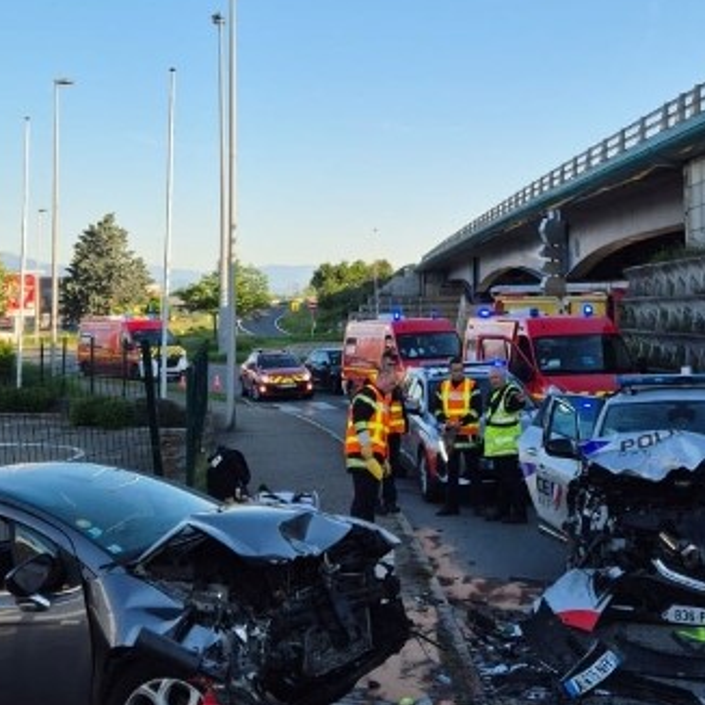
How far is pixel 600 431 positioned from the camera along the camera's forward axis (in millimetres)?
9766

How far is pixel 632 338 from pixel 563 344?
12.3 m

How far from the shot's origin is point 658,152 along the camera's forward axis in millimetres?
28993

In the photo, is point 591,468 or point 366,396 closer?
point 591,468

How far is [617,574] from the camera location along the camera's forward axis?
26.2ft

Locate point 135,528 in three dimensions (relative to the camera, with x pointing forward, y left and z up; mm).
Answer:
(5636, 1043, -846)

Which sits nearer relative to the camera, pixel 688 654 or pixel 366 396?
pixel 688 654

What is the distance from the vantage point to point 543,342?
18.4 meters

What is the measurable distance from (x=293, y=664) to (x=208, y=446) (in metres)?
14.5

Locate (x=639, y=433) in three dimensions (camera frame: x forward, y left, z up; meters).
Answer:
(9.20, -2.27, -0.64)

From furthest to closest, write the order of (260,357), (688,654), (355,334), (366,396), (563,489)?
(260,357) → (355,334) → (366,396) → (563,489) → (688,654)

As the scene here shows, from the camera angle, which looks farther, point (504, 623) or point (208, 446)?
point (208, 446)

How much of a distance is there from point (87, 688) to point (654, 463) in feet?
14.7

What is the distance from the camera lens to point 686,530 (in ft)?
26.9

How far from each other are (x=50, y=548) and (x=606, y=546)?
14.1ft

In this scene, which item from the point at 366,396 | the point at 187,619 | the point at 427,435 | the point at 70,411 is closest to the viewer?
the point at 187,619

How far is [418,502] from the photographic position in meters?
14.8

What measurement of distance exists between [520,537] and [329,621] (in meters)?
6.64

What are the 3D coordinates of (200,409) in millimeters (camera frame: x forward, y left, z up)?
(15685, 2042, -767)

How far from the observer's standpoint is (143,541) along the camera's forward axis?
5.53 metres

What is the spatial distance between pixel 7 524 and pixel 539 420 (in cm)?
669

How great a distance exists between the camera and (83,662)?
503 centimetres

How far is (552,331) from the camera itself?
60.7 ft
